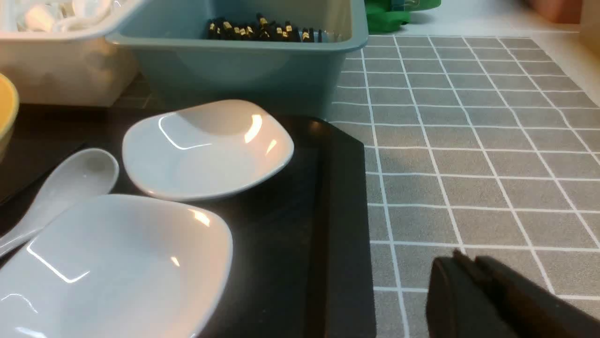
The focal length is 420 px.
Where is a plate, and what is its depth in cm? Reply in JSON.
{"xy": [203, 150], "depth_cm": 36.5}
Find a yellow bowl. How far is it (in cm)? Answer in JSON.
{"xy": [9, 96], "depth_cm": 28.4}
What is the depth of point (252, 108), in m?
0.371
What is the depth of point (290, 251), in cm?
28.8
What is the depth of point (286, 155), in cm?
32.0
